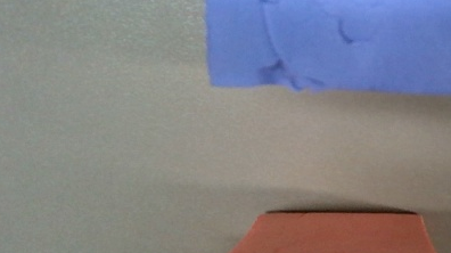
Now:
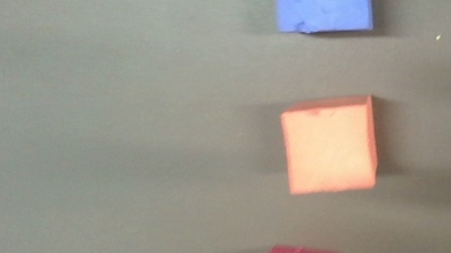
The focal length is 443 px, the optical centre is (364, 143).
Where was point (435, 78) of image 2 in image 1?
out of view
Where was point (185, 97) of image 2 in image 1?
[34, 182]
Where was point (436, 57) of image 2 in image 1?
out of view
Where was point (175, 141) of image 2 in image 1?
out of view
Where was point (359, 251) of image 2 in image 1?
out of view
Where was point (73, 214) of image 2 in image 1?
out of view
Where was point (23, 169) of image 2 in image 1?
out of view
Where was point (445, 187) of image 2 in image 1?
out of view
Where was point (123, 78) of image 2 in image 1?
out of view
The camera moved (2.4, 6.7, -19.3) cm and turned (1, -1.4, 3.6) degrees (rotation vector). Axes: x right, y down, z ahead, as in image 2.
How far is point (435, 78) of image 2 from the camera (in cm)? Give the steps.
Same point in image 1: out of view, so can't triangulate
Depth by eye ≈ 35.7 cm
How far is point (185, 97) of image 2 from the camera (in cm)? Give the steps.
Same point in image 1: (34, 182)
Lens distortion: too large to triangulate
Depth by eye ≈ 37.3 cm
